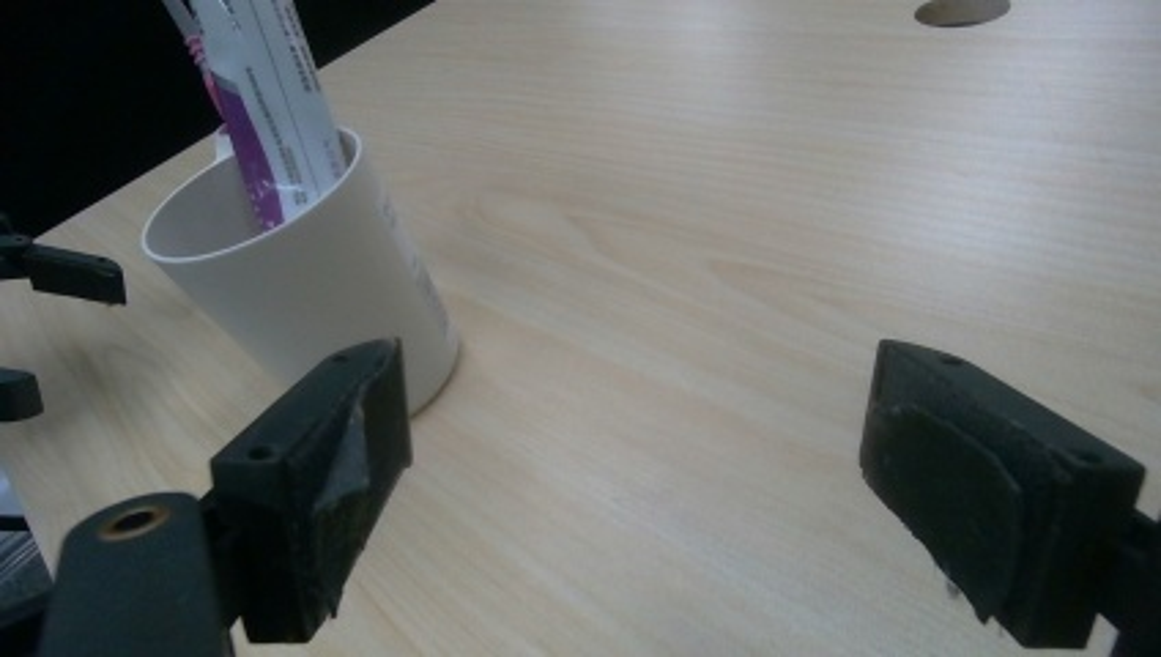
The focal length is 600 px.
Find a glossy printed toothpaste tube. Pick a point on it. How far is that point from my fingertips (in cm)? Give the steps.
Where the fingertips would meet: at (626, 374), depth ≈ 11.2 cm
Glossy printed toothpaste tube: at (272, 102), depth ≈ 19.6 cm
Forward = object depth − fingertip depth = 19.6 − 11.2 = 8.4 cm
Right of the fingertips ≈ -11.0 cm
Down from the fingertips ≈ -8.4 cm
Distance = √(forward² + right² + down²) = √(8.4² + (-11.0)² + (-8.4)²) = 16.2 cm
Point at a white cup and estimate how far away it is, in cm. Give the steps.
Position in the image: (313, 286)
Edges: (226, 330), (405, 241)
Size in pixels = √((405 − 226)² + (330 − 241)²) = 200 px
True size ≈ 6.4 cm
Depth = focal length × true size / size in pixels = 600 × 6.4 / 200 = 19.2 cm
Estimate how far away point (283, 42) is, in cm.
19.3
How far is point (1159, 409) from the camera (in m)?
0.17
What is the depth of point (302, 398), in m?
0.08
